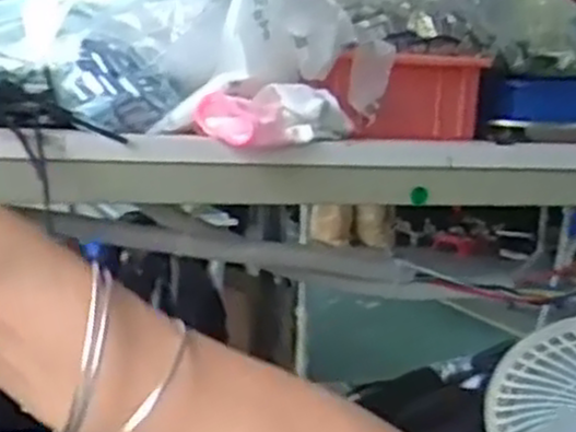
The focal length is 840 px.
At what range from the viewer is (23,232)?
0.293 m

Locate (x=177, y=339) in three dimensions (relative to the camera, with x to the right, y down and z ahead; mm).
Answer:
(-39, 43, 295)

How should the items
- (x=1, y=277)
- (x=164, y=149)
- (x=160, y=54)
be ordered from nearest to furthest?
(x=1, y=277) → (x=164, y=149) → (x=160, y=54)

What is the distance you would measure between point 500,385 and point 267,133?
0.457m

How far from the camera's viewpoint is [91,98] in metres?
0.592

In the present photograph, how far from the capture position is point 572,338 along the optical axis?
0.855 metres

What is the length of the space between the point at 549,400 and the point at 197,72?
476 mm

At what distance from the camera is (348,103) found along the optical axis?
693mm

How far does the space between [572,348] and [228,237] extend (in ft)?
1.256

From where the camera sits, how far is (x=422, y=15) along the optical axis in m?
0.723

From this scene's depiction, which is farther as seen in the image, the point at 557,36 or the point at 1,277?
the point at 557,36

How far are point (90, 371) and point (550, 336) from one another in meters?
0.671

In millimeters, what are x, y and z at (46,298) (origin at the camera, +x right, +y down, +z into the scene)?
(-85, 29, 291)

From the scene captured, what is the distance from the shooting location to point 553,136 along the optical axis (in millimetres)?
884

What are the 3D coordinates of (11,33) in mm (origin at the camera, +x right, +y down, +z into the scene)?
(-238, -158, 704)

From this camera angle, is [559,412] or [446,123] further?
[559,412]

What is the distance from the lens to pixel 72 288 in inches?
11.60

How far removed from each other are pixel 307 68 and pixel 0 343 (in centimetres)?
42.2

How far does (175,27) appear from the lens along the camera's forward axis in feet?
2.010

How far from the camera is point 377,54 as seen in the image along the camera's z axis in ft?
2.147

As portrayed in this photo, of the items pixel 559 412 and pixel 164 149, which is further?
pixel 559 412

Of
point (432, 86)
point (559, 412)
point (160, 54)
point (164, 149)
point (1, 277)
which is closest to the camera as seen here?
point (1, 277)

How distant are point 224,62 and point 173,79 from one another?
0.043 meters
